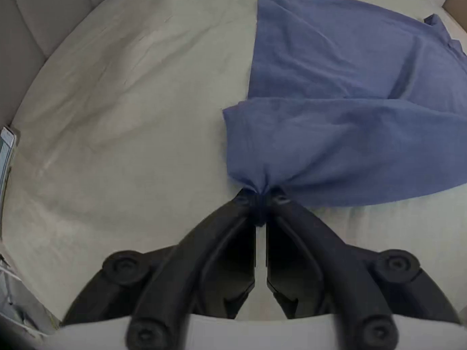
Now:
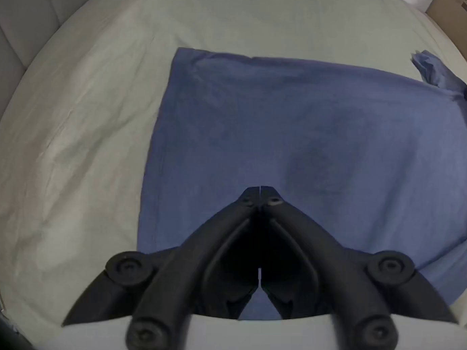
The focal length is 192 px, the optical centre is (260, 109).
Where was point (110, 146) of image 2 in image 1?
[217, 34]
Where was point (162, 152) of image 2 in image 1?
[265, 38]
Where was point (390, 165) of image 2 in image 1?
[419, 77]
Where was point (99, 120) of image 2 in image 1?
[203, 22]
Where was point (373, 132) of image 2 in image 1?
[403, 56]
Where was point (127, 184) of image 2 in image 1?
[236, 54]
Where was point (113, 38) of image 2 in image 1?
out of view
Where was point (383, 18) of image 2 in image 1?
[403, 1]
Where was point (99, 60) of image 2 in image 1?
out of view
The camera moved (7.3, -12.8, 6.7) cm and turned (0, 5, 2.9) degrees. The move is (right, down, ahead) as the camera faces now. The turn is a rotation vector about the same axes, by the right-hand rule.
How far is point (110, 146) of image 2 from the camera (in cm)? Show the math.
In image 1: (217, 34)
Lens distortion: too large to triangulate
Estimated depth: about 15.3 cm
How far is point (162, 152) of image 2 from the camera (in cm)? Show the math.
In image 1: (265, 38)
Lens distortion: too large to triangulate
Estimated depth: about 15.9 cm
